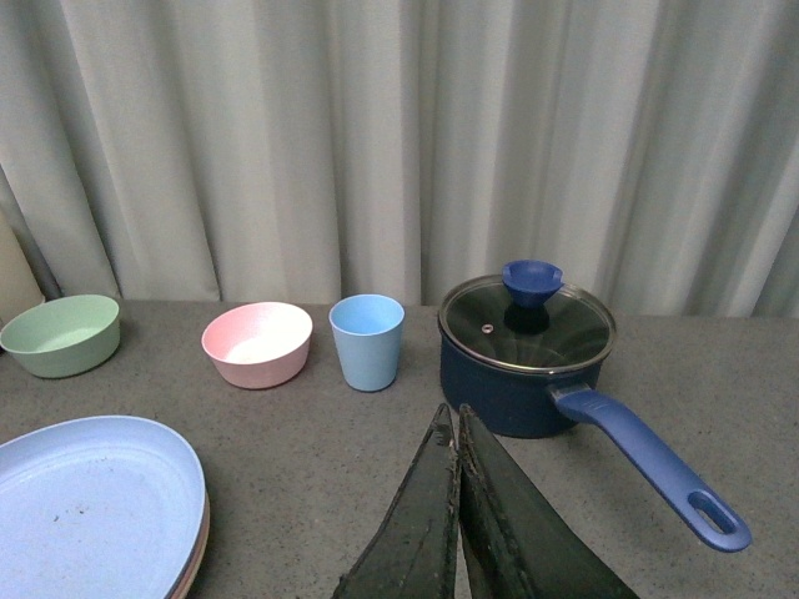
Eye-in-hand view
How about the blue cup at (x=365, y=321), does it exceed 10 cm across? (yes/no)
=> No.
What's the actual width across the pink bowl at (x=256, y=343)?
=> 11.7 cm.
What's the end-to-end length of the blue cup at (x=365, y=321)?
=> 10.5 cm.
